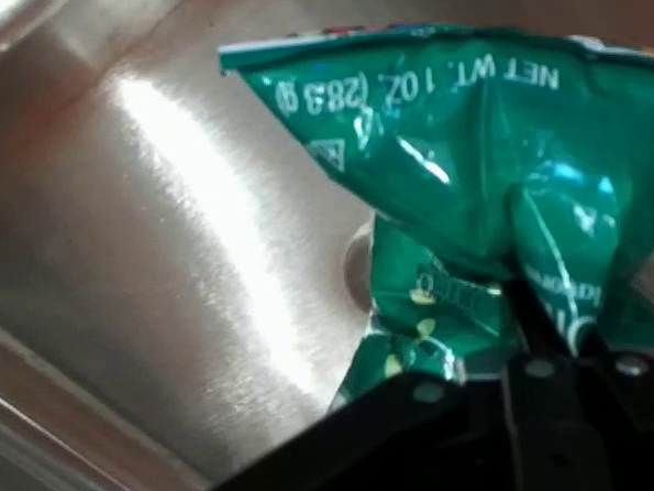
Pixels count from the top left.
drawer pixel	drawer not found
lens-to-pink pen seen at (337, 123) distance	not in this picture
packet pixel	(452, 145)
greater camera distance (the spot at (470, 433), the bare sink floor seen at (211, 222))	the bare sink floor seen at (211, 222)
